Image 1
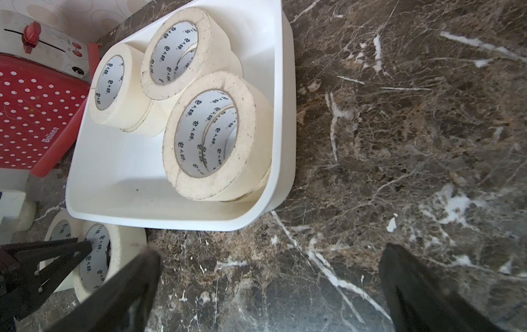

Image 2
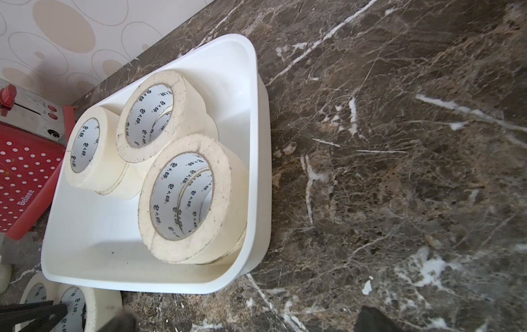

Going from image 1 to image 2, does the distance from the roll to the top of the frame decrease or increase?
increase
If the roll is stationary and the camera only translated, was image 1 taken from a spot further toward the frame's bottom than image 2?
yes
